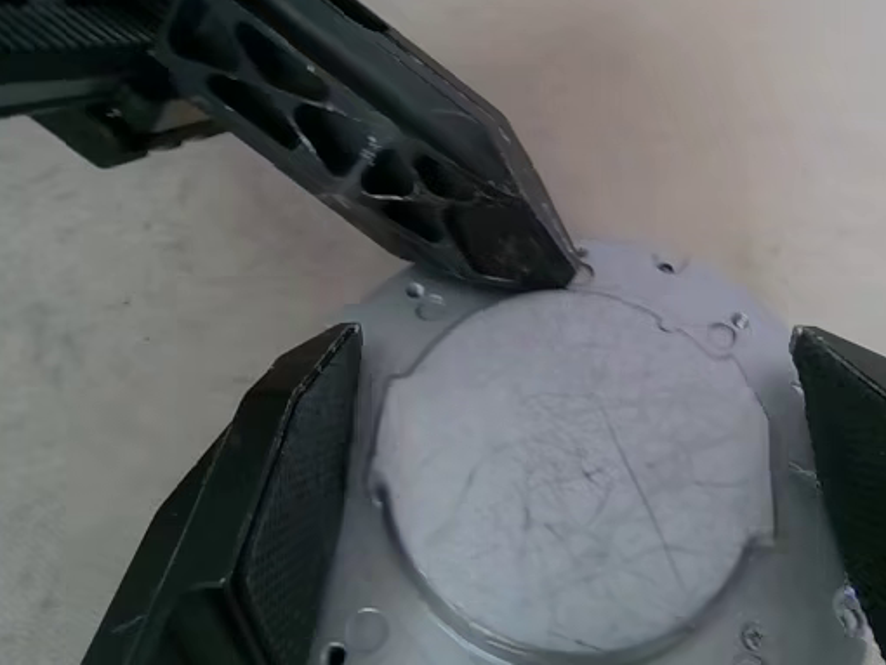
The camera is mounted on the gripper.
In camera coordinates, the lid has a depth of 8.8cm.
The width of the lid is 4.9cm.
